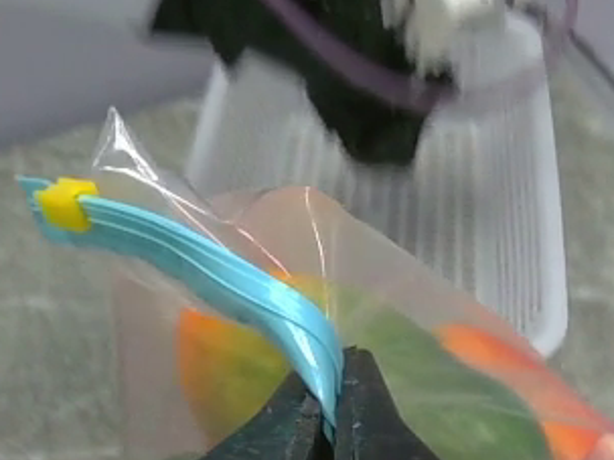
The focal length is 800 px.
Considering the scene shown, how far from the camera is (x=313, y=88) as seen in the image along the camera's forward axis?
537 mm

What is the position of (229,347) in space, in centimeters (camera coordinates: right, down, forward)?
(-1.7, 2.6, 17.6)

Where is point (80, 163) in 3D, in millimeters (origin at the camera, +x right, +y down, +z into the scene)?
(-208, -61, 754)

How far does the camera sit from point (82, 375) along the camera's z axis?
0.611 m

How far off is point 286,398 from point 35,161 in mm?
697

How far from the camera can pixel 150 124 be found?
781 millimetres

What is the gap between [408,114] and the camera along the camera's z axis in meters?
0.569

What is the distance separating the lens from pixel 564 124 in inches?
29.33

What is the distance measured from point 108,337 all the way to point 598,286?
393 millimetres

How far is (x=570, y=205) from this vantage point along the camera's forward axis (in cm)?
68.2

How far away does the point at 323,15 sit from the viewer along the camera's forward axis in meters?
0.496

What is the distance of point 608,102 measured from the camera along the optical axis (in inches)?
29.98

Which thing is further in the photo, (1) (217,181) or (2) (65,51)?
(2) (65,51)

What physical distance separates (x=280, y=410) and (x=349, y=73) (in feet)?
1.424

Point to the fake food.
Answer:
(465, 402)

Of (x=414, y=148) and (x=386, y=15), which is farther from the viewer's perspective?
(x=414, y=148)

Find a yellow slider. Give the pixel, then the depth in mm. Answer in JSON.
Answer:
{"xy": [65, 203], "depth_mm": 165}

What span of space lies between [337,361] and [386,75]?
1.435ft

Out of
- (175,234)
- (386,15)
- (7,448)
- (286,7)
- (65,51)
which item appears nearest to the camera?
(175,234)
